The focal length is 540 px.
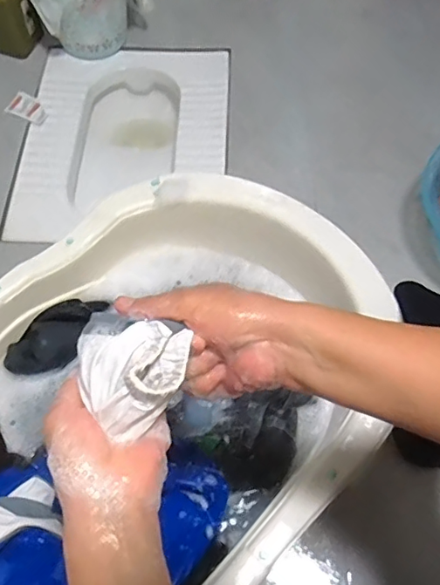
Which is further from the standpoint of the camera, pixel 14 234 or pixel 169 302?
pixel 14 234

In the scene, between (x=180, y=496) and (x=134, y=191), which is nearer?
(x=180, y=496)

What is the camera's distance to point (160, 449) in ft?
1.22

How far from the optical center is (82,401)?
379 mm

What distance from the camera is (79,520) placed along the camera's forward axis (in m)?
0.33

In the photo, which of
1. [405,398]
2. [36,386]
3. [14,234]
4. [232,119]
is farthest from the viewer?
[232,119]

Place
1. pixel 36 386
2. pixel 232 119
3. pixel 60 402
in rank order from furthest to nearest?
pixel 232 119 > pixel 36 386 > pixel 60 402

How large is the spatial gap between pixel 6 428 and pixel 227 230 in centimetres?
42.9

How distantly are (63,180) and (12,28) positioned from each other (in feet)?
1.26

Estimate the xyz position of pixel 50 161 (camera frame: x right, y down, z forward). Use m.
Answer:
(-0.359, -0.276, 1.153)

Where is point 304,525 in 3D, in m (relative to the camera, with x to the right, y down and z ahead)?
(0.095, 0.264, 0.599)

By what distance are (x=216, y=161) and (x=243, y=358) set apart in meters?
0.84

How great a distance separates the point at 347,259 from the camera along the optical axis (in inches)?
29.43

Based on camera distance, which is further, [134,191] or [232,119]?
[232,119]

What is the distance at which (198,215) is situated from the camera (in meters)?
0.82

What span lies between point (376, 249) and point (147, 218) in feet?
1.46

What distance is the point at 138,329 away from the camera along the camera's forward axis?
365 millimetres

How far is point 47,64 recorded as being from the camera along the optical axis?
1297 millimetres

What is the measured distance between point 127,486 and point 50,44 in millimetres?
1268

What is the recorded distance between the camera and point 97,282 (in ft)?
2.73

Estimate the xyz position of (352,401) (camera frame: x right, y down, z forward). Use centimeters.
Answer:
(8.8, 7.3, 35.5)

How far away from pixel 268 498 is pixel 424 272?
506mm

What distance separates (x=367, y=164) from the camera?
1094 mm
